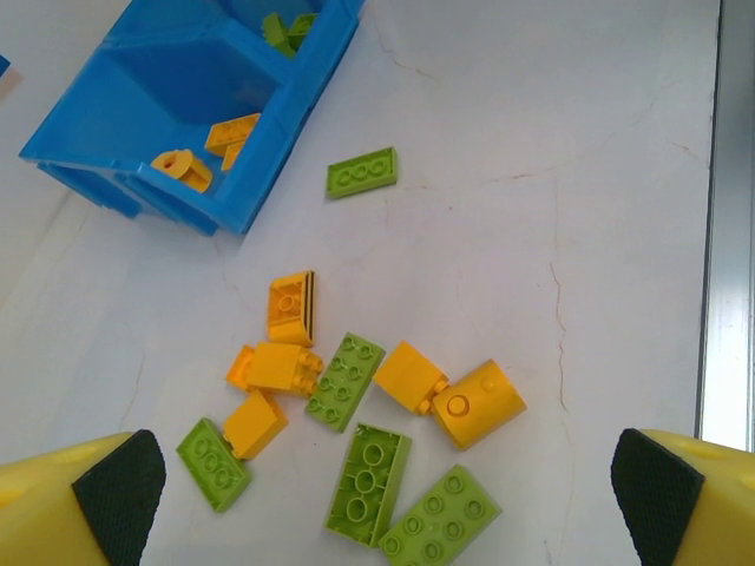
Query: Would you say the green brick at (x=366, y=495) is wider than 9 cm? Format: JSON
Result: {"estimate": false}
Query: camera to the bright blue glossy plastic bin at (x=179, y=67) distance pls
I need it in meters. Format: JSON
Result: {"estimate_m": 0.462}
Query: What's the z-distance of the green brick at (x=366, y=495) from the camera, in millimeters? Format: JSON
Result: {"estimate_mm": 272}
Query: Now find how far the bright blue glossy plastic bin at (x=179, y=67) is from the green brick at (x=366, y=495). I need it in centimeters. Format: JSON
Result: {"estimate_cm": 43.6}
